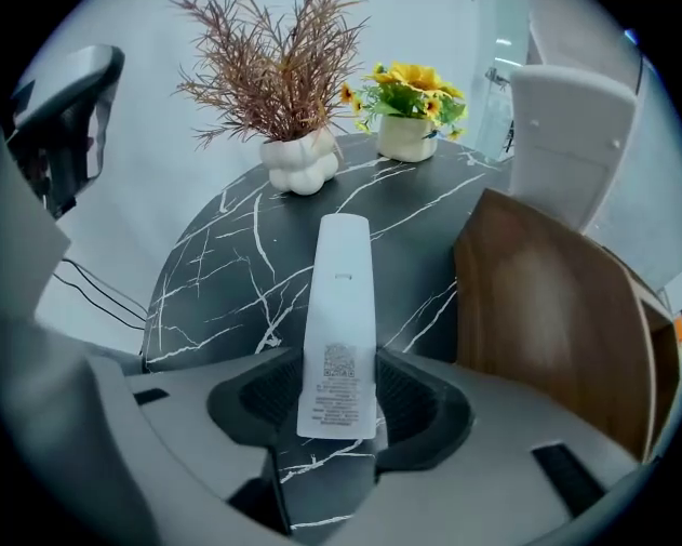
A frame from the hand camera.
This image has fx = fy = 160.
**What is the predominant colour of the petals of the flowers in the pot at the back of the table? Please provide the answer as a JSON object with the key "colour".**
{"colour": "yellow"}

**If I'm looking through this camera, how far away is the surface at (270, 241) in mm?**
190 mm

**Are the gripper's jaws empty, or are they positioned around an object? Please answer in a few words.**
Positioned around an object

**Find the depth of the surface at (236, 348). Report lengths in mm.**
131 mm

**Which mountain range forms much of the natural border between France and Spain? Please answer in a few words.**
The Pyrenees

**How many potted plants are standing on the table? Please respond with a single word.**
Two

